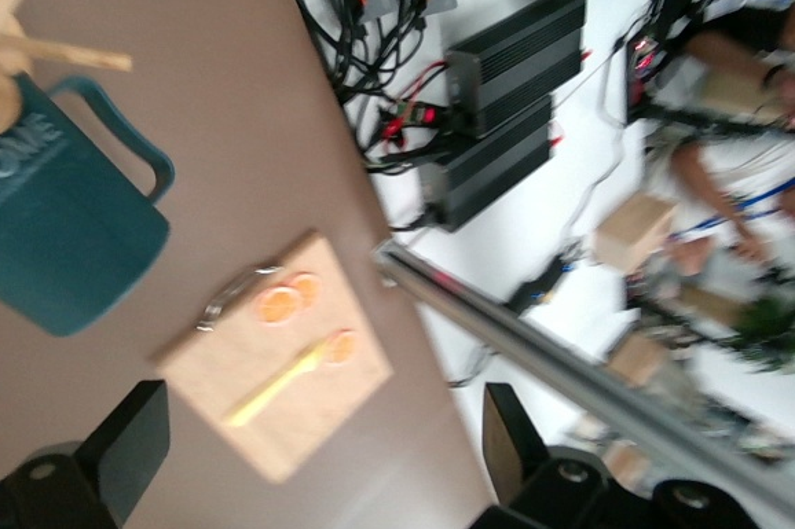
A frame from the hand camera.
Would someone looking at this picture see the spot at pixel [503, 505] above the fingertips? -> No
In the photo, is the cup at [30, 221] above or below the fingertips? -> Above
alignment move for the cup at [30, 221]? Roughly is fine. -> Left by 107 mm; up by 56 mm
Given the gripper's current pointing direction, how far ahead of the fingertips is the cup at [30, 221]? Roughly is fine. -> 30 mm
